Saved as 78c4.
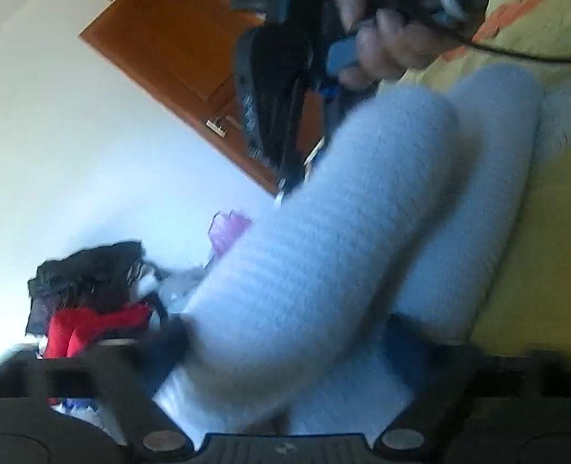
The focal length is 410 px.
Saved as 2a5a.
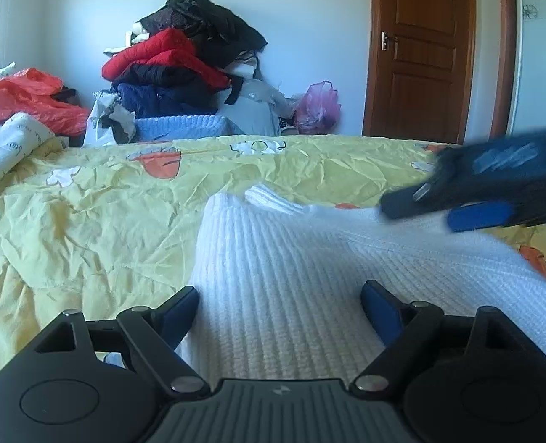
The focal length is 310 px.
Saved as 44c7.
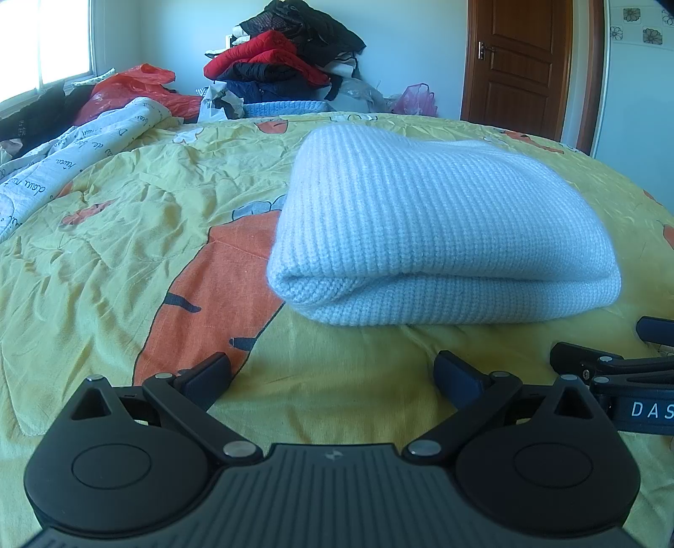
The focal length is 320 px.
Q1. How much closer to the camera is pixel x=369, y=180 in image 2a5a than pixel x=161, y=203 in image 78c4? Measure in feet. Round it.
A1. 6ft

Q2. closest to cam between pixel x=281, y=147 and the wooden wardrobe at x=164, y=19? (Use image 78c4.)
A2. Pixel x=281, y=147

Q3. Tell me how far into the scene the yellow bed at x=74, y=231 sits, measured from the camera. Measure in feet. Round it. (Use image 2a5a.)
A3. 1ft

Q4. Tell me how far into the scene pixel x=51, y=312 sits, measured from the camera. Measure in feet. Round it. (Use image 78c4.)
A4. 5ft

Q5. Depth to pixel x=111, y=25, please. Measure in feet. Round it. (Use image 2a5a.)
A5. 6ft

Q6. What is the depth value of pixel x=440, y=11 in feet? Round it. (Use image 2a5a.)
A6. 6ft

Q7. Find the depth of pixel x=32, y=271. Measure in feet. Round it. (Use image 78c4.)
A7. 7ft

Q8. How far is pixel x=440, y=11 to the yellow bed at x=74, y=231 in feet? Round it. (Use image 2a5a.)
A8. 8ft

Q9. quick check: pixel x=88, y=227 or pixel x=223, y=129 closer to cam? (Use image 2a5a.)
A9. Pixel x=88, y=227

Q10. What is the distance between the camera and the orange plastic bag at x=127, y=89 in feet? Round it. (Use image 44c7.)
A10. 2ft

